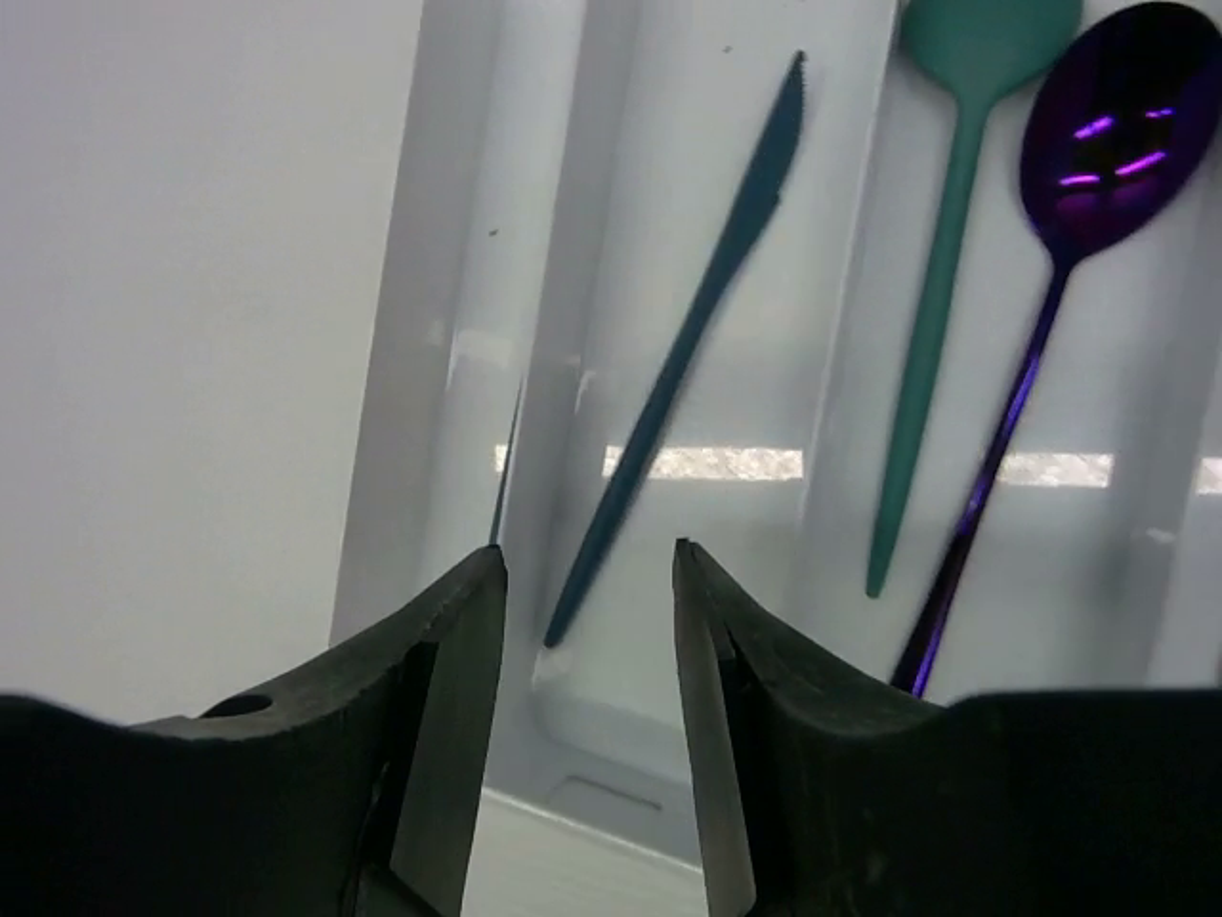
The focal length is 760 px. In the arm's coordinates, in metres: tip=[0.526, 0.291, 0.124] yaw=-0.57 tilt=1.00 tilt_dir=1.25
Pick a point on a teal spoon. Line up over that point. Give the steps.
Teal spoon: at (982, 48)
Going straight down, the gripper lands at: (701, 548)
Gap right in the image ≈ 0.082 m
Gap up in the image ≈ 0.130 m
Image right, in the arm's axes = (cos(yaw), sin(yaw)) = (cos(-0.57), sin(-0.57)) = (0.842, -0.540)
Image up, in the arm's axes = (-sin(yaw), cos(yaw)) = (0.540, 0.842)
Move = gap right × image right + gap up × image up = 0.082 × (0.842, -0.540) + 0.130 × (0.540, 0.842) = (0.139, 0.065) m
Target = tip + move = (0.526, 0.291) + (0.139, 0.065) = (0.665, 0.356) m
Distance to move = √(0.139² + 0.065²) = 0.153 m
Lined up already (within 0.02 m)? 0.153 ≥ 0.02, so no
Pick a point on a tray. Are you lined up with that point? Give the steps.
Tray: at (625, 106)
Going straight down, the gripper lands at: (701, 548)
Gap right in the image ≈ -0.019 m
Gap up in the image ≈ 0.139 m
Image right, in the arm's axes = (cos(yaw), sin(yaw)) = (cos(-0.57), sin(-0.57)) = (0.842, -0.540)
Image up, in the arm's axes = (-sin(yaw), cos(yaw)) = (0.540, 0.842)
Move = gap right × image right + gap up × image up = -0.019 × (0.842, -0.540) + 0.139 × (0.540, 0.842) = (0.059, 0.127) m
Target = tip + move = (0.526, 0.291) + (0.059, 0.127) = (0.585, 0.418) m
Distance to move = √(0.059² + 0.127²) = 0.140 m
Lined up (within 0.02 m)? 0.140 ≥ 0.02, so no
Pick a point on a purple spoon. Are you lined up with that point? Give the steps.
Purple spoon: at (1121, 125)
Going straight down, the gripper lands at: (701, 548)
Gap right in the image ≈ 0.109 m
Gap up in the image ≈ 0.098 m
Image right, in the arm's axes = (cos(yaw), sin(yaw)) = (cos(-0.57), sin(-0.57)) = (0.842, -0.540)
Image up, in the arm's axes = (-sin(yaw), cos(yaw)) = (0.540, 0.842)
Move = gap right × image right + gap up × image up = 0.109 × (0.842, -0.540) + 0.098 × (0.540, 0.842) = (0.145, 0.024) m
Target = tip + move = (0.526, 0.291) + (0.145, 0.024) = (0.671, 0.315) m
Distance to move = √(0.145² + 0.024²) = 0.147 m
Lined up (within 0.02 m)? 0.147 ≥ 0.02, so no
